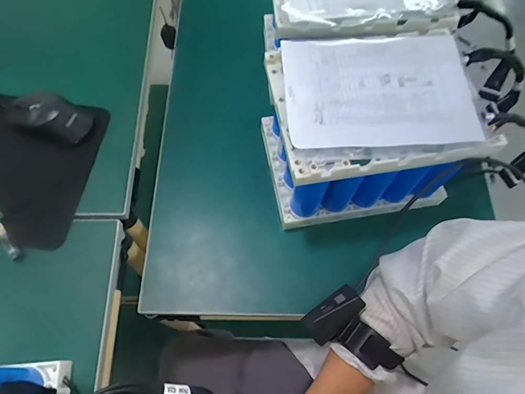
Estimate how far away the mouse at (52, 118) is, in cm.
49.9
